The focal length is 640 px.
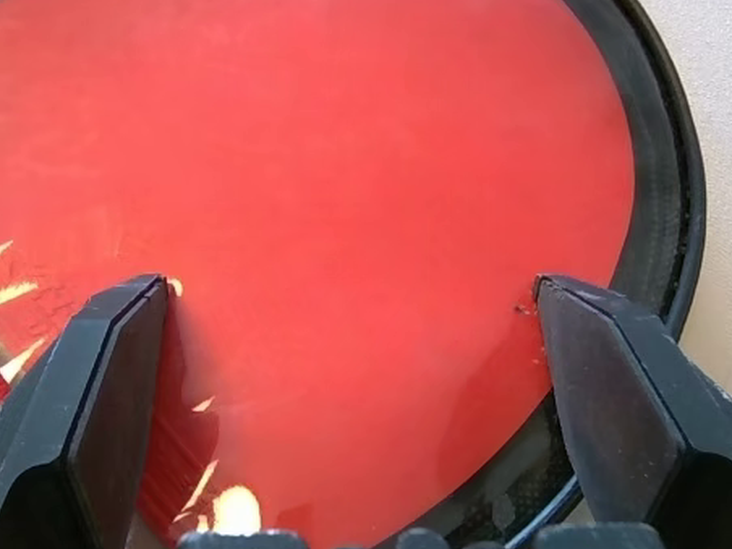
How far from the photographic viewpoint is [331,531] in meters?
0.113

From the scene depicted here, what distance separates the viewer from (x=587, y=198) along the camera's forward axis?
15.0cm

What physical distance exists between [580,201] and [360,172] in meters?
0.050

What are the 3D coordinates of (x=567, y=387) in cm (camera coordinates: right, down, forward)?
(3.5, 2.0, 11.4)

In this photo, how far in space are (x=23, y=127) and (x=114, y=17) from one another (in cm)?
3.8

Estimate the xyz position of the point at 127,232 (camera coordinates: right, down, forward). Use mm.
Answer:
(-51, -9, 131)

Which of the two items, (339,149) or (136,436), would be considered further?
(339,149)

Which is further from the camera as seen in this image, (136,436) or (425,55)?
(425,55)

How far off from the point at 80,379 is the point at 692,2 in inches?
6.50

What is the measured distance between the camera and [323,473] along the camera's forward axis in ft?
0.385

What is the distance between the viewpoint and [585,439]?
107 millimetres

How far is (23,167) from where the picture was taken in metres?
0.134

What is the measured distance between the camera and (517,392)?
0.422 feet

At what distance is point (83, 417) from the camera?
79mm

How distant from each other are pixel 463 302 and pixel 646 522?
58 millimetres

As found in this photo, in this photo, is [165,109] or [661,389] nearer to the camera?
[661,389]

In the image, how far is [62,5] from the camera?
0.497 ft

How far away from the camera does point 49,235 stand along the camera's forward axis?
5.07 inches

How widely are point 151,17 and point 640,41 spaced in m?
0.123

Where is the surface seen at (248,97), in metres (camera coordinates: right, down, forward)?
(-0.028, -0.042, 0.150)
